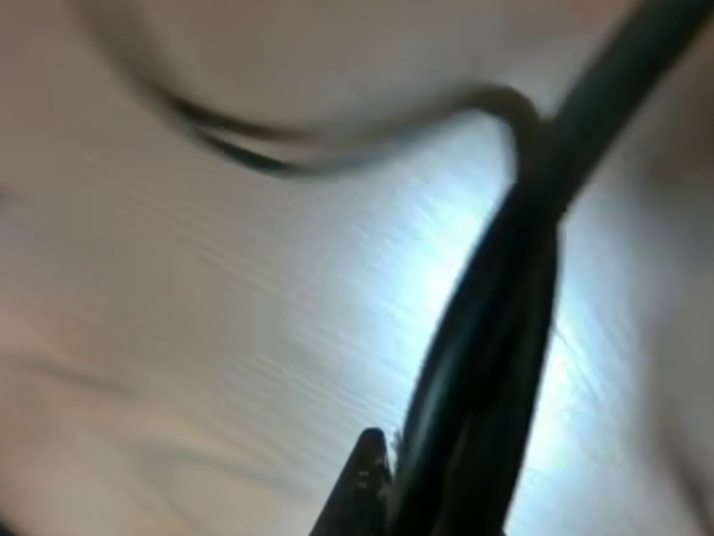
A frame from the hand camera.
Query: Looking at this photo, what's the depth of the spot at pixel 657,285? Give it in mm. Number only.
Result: 125
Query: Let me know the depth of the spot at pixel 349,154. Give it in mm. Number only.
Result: 153
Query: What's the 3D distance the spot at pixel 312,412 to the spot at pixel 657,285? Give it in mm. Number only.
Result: 119
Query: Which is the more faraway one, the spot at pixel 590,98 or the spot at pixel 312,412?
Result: spot at pixel 312,412
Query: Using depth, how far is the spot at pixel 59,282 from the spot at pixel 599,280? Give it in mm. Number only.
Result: 214
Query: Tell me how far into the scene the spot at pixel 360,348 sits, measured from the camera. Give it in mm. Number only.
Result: 177
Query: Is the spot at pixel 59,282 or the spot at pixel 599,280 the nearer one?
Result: spot at pixel 599,280
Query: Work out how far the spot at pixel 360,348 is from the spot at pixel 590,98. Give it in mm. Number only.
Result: 96
